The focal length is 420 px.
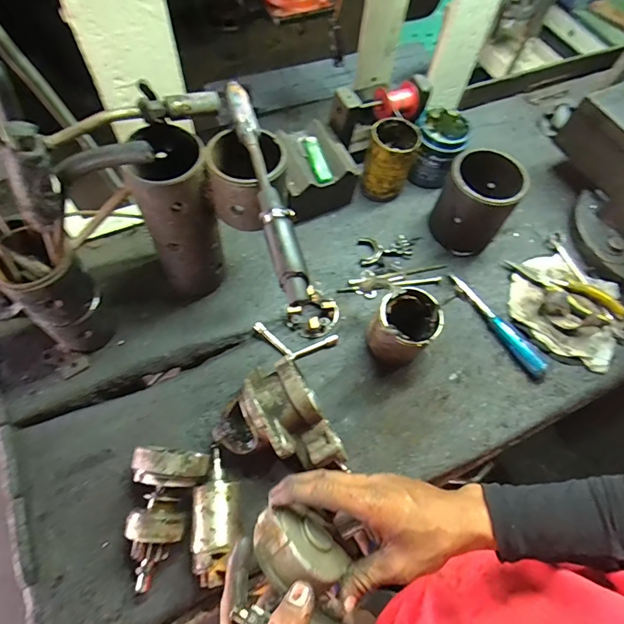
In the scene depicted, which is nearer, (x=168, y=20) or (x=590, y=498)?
(x=590, y=498)

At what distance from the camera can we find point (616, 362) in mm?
625

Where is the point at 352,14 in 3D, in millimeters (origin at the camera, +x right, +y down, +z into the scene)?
(106, -780, 1096)

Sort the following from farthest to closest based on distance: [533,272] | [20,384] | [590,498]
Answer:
[533,272] → [20,384] → [590,498]

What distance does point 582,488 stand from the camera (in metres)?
0.348

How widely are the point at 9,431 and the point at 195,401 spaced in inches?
8.86

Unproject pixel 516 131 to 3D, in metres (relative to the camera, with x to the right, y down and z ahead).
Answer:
(0.429, -0.379, 0.875)

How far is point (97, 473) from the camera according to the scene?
0.519 metres

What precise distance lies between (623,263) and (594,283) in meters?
0.053

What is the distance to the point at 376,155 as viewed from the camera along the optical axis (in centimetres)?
66.6

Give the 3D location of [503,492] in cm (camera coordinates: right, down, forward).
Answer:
(16.6, 15.6, 36.3)

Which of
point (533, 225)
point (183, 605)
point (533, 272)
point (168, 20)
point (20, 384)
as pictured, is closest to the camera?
point (183, 605)

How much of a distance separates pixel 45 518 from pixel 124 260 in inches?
14.01

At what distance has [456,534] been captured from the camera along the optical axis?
339 millimetres

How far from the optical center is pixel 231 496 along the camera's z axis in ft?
1.560

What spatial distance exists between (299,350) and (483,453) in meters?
0.286

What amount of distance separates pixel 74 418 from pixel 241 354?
0.752 feet

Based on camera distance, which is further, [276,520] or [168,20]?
[168,20]

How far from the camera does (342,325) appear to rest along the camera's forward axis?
0.631 metres

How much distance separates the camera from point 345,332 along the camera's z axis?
62.7 cm

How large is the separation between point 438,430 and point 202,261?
0.398m

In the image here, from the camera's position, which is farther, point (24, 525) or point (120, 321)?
point (120, 321)

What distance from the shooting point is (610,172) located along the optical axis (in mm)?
689
